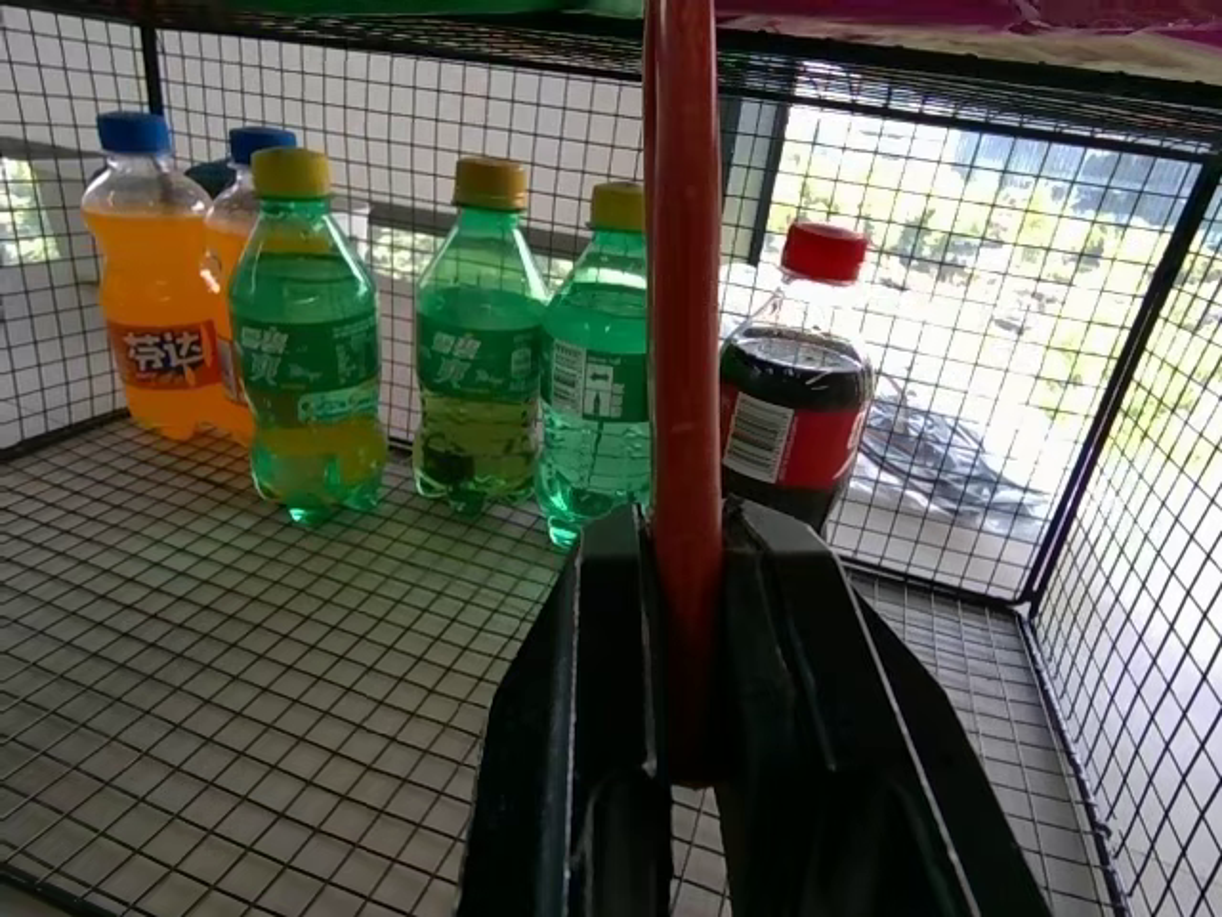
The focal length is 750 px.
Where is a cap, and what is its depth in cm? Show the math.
Position in the image: (821, 249)
Opposite edges: (785, 242), (862, 263)
Span in pixels = √((862 - 785)² + (263 - 242)²) = 80 px
True span ≈ 2.8 cm
Depth = focal length · true span / span in pixels = 750 · 2.8 / 80 = 26.2 cm
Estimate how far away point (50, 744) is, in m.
0.223
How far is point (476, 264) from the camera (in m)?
0.312
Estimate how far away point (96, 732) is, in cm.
22.8
